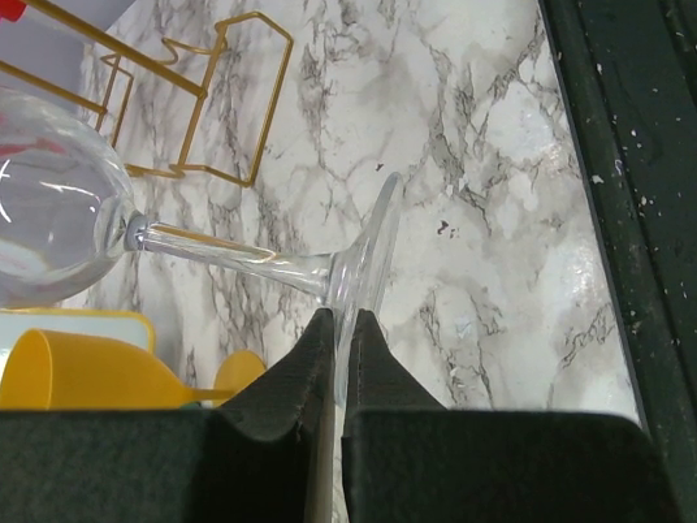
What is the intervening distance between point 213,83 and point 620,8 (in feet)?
1.398

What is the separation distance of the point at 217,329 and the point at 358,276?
0.358 metres

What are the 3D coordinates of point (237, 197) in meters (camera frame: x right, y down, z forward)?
(-0.108, -0.063, 0.502)

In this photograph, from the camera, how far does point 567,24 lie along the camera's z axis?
312 millimetres

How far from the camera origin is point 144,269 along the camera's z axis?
1.935 feet

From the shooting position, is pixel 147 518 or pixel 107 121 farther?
pixel 107 121

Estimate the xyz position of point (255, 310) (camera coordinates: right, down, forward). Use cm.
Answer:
(-8.1, 4.3, 45.0)

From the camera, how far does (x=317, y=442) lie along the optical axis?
8.0 centimetres

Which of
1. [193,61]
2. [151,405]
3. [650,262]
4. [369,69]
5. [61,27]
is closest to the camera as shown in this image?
[650,262]

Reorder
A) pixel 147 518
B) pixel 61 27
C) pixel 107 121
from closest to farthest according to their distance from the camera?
pixel 147 518 → pixel 107 121 → pixel 61 27

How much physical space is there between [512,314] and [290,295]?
0.630ft

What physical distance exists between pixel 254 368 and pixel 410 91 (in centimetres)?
25.6

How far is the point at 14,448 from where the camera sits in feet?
0.109

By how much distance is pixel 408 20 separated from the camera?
1.310ft

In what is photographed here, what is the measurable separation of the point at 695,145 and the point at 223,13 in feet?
1.725

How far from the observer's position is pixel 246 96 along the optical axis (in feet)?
1.729

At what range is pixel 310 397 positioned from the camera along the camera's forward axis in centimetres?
8.5

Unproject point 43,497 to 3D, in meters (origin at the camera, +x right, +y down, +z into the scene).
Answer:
(-0.018, 0.014, 0.031)

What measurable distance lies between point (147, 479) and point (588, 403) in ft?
0.900

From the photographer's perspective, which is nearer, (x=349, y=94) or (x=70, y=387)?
(x=70, y=387)

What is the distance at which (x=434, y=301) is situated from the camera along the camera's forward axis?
334 mm

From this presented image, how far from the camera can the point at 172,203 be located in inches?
22.86

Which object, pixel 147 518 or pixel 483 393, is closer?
pixel 147 518
